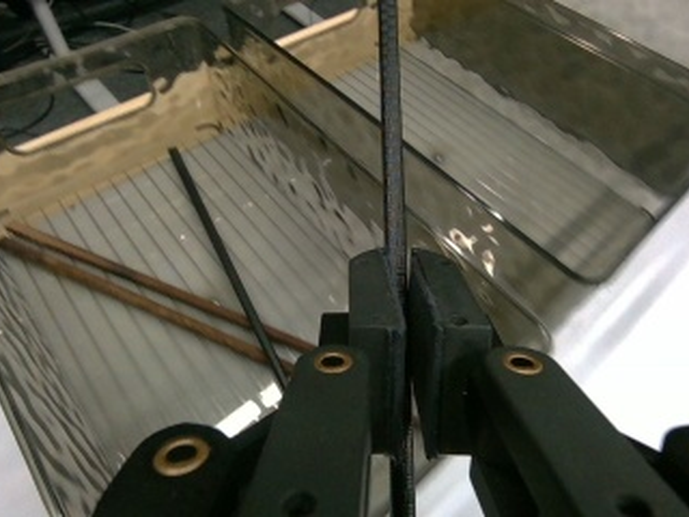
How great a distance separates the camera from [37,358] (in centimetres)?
20.1

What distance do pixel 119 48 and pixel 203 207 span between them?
0.311 feet

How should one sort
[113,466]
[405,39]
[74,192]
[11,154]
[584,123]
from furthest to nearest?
1. [405,39]
2. [584,123]
3. [74,192]
4. [11,154]
5. [113,466]

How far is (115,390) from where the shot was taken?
0.724 ft

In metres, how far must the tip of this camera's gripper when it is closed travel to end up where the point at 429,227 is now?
0.087

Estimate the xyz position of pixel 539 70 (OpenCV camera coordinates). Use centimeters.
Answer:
(13.2, -12.8, 31.2)

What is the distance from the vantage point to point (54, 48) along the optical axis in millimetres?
1352

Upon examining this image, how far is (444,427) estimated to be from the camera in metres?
0.079

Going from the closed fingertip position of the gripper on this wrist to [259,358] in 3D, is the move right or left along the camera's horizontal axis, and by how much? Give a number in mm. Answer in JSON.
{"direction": "left", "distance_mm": 54}

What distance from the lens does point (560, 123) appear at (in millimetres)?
323

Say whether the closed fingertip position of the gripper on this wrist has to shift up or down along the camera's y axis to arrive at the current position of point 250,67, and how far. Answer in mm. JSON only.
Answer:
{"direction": "up", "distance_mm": 107}

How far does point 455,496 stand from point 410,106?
25.9 cm

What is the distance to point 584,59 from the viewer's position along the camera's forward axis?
11.24 inches

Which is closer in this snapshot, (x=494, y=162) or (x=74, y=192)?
(x=74, y=192)

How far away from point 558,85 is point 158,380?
30.2cm

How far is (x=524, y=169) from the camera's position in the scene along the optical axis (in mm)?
315

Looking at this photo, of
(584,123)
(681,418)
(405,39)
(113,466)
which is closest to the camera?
(113,466)

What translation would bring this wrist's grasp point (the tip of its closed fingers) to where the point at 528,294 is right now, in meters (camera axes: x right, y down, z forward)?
(0.069, 0.008, 0.091)

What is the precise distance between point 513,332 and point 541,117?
0.707 ft

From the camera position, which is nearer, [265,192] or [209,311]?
[209,311]

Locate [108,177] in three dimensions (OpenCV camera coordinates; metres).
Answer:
(-0.146, -0.050, 0.293)

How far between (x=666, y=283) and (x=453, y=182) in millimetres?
166

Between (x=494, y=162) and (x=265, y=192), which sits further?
(x=494, y=162)

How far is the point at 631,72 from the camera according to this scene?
0.892 feet

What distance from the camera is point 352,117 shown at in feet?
0.764

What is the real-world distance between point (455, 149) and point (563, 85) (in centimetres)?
8.1

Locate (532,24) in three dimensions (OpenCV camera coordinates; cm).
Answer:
(12.2, -15.1, 29.7)
